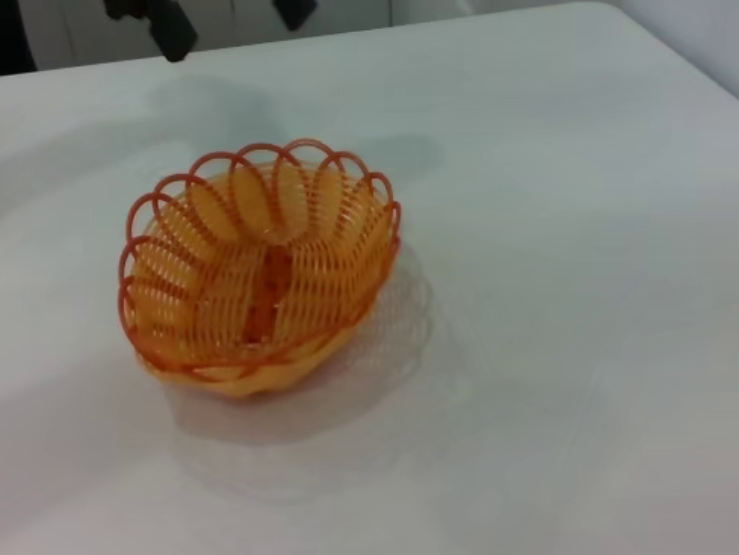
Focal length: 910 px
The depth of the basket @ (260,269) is 0.50 metres.
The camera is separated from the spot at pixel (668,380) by 0.44 metres.
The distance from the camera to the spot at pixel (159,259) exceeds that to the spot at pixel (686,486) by 0.08 metres.
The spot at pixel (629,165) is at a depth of 0.60 metres.
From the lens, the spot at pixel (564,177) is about 0.59 metres away.
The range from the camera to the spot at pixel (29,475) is 0.40 metres.
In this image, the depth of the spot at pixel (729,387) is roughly 0.44 metres.
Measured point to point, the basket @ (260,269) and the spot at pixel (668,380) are 0.22 metres apart.
